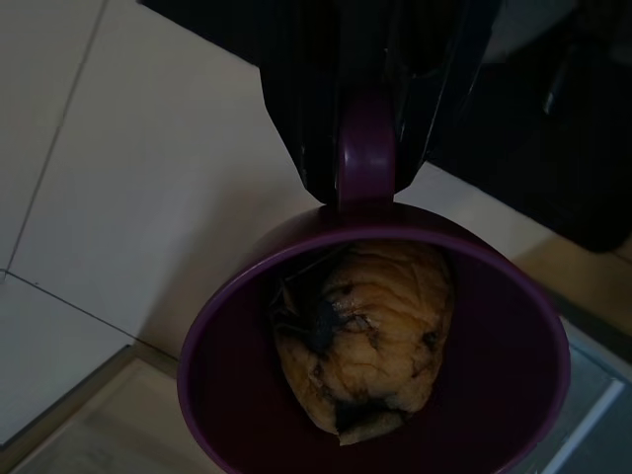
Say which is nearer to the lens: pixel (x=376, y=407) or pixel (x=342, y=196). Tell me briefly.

The nearer one is pixel (x=342, y=196).

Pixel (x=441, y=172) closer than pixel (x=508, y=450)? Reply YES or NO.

NO

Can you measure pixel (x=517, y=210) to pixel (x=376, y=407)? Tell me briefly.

About 68.4 centimetres apart.

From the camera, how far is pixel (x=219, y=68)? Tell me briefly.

Roughly 66.0 centimetres from the viewpoint.

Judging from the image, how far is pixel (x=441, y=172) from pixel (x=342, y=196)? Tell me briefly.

That's roughly 66.3 centimetres.

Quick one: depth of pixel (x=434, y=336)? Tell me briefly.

About 11.8 centimetres from the camera.

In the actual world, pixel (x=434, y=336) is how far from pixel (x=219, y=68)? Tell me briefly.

66.3 centimetres

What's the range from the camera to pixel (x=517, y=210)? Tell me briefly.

The camera is 70.5 centimetres from pixel (x=517, y=210).

